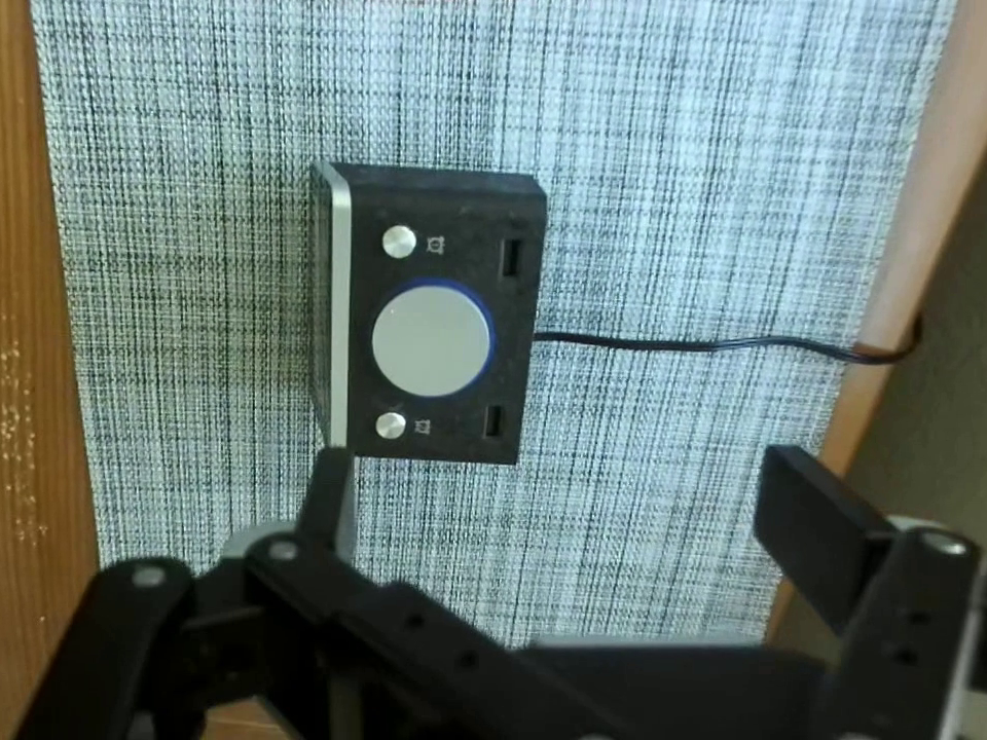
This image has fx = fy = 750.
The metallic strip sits 10 inches from the camera.
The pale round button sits 10 inches from the camera.
